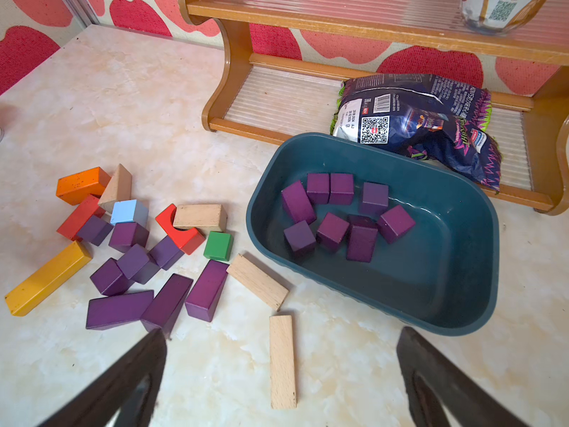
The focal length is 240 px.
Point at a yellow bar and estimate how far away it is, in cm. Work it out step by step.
Position in the image: (25, 297)
Opposite edges: (39, 269), (55, 289)
Size in the image = sqrt((55 - 39)^2 + (289 - 269)^2) = 26 px
Physical size ≈ 3.3 cm
Depth = focal length * physical size / size in the image = 240 * 3.3 / 26 = 30.5 cm
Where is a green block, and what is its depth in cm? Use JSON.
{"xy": [219, 241], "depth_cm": 30.5}
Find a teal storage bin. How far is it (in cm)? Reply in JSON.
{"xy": [428, 279], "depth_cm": 27.9}
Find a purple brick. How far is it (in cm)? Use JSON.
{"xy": [115, 310], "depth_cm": 27.3}
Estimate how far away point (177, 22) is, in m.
0.527
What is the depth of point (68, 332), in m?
0.281
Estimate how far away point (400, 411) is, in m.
0.229
